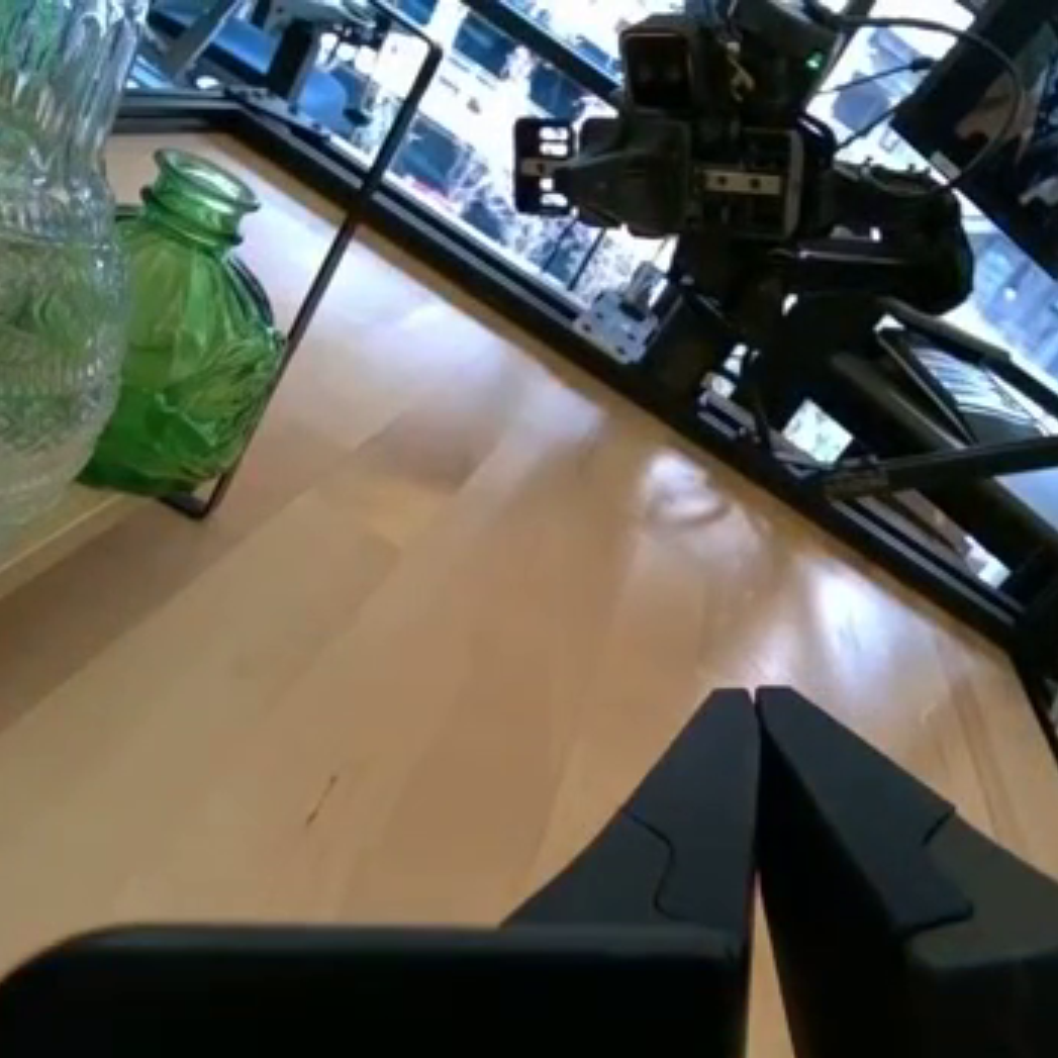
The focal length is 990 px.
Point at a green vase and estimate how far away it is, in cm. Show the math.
Location: (204, 344)
Endpoints: (170, 492), (217, 168)
Size in pixels = sqrt((217 - 170)^2 + (492 - 168)^2) = 327 px
True size: about 8.7 cm
Depth = focal length * true size / size in pixels = 990 * 8.7 / 327 = 26.3 cm
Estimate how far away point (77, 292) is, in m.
0.19
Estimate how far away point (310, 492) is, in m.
0.39
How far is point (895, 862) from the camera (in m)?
0.07
